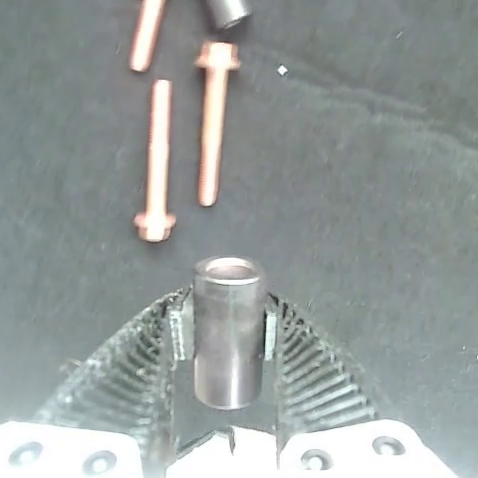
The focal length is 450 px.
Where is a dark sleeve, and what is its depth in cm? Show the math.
Position in the image: (231, 349)
Endpoints: (230, 257), (230, 409)
Size in pixels = 409 - 257 = 152 px
Physical size ≈ 4.1 cm
Distance = focal length · physical size / size in pixels = 450 · 4.1 / 152 = 12.1 cm
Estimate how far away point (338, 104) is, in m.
0.22
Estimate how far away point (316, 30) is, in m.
0.21
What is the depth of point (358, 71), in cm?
21.9
